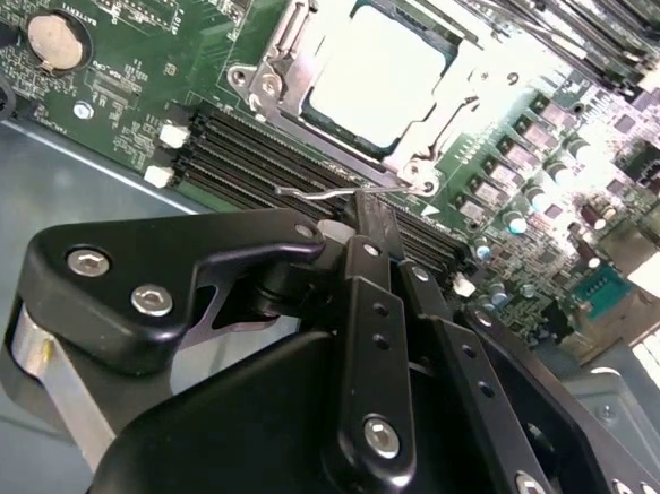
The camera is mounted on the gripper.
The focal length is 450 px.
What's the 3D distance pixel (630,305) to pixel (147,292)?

~22.7 cm.

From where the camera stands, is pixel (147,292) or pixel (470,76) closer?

Pixel (147,292).

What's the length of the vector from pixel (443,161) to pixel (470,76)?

~3.8 cm.

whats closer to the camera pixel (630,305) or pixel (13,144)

Pixel (13,144).

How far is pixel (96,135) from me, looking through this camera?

~19.7 cm.

